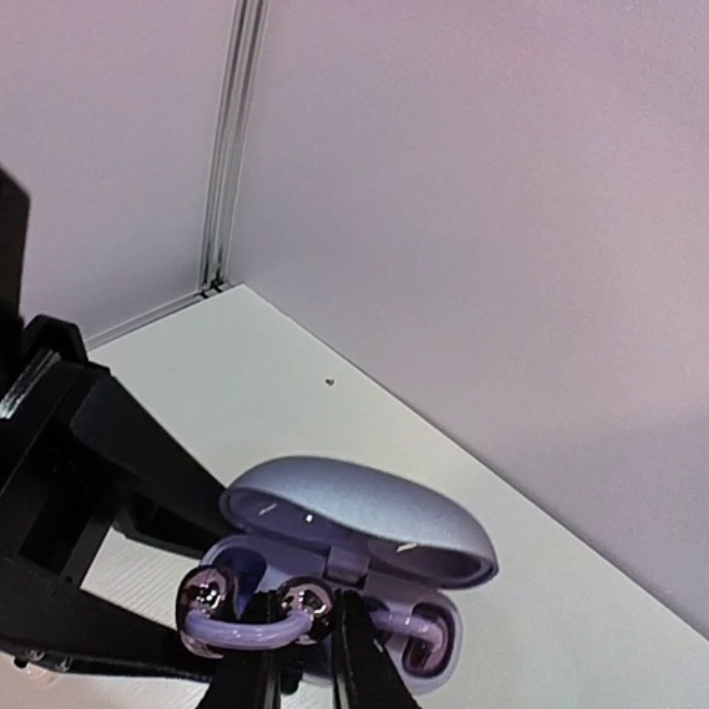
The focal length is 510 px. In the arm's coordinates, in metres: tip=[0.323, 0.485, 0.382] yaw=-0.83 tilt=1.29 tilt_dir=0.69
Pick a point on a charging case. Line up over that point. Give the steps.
Charging case: pixel (349, 525)
Going straight down, the gripper lands at: (303, 612)
Offset right in the image ≈ 0.007 m
Offset up in the image ≈ 0.014 m
Image right, in the arm's axes = (cos(yaw), sin(yaw)) = (cos(-0.83), sin(-0.83)) = (0.675, -0.738)
Image up, in the arm's axes = (-sin(yaw), cos(yaw)) = (0.738, 0.675)
Move = offset right × image right + offset up × image up = 0.007 × (0.675, -0.738) + 0.014 × (0.738, 0.675) = (0.015, 0.004) m
Target = tip + move = (0.323, 0.485) + (0.015, 0.004) = (0.338, 0.489) m
Distance to move = √(0.015² + 0.004²) = 0.016 m
Lined up before the move (within 0.02 m)? 0.016 < 0.02, so yes
